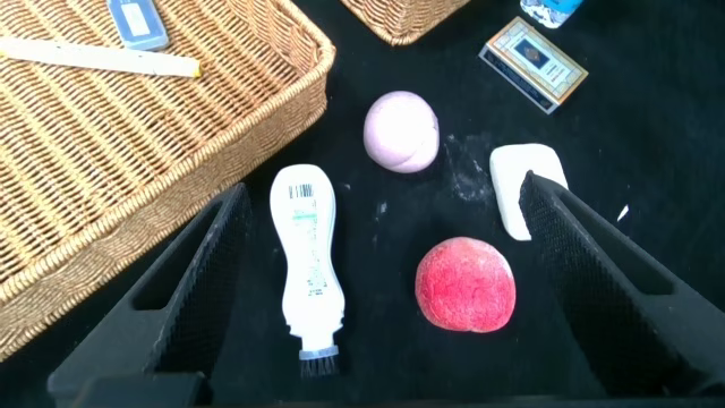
Operator: what is distance between the spot at pixel 344,296 and the brush bottle at 308,261
Robot: ~5.0 centimeters
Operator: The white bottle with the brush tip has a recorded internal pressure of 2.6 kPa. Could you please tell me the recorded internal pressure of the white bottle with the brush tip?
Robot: 2.6 kPa
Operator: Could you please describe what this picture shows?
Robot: A gripper's two dark fingers reach over a black surface holding a white bottle with a brush tip, a reddish peach-like fruit, a pale purple round object, a white object and a small patterned box, with wicker baskets nearby.
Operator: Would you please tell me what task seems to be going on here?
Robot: The gripper seems to be picking up or sorting small items on a dark surface near wicker baskets.
Operator: Let me know the depth of the peach at 465,285.
Robot: ~23.4 centimeters
